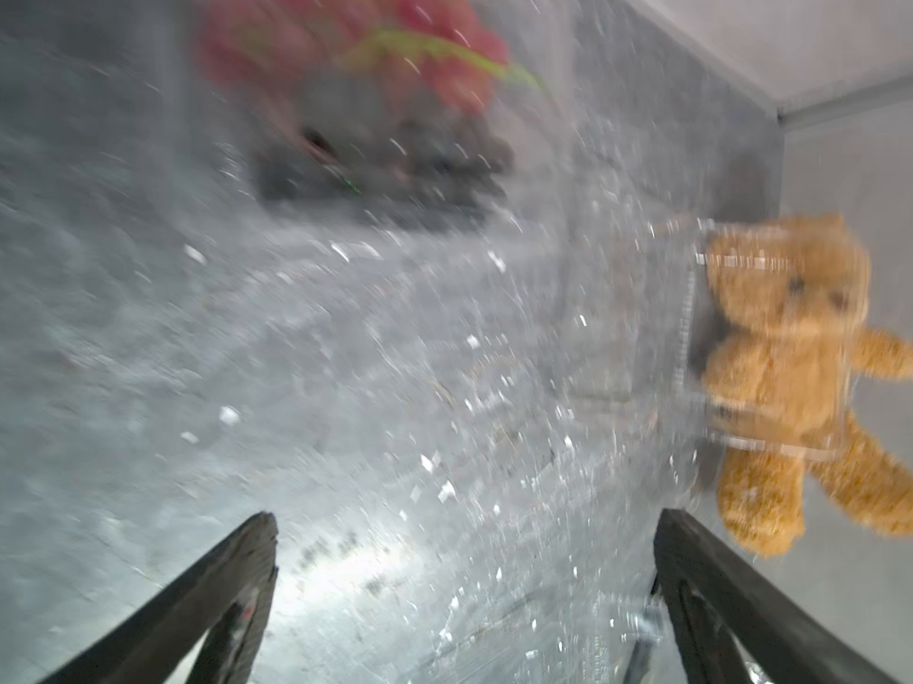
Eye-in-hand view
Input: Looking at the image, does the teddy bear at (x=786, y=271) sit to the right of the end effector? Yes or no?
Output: Yes.
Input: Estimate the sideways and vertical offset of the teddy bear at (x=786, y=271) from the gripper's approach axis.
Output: Shift 0.294 meters to the right and 0.037 meters down.
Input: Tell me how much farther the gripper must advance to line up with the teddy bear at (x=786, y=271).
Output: 0.279 meters or so.
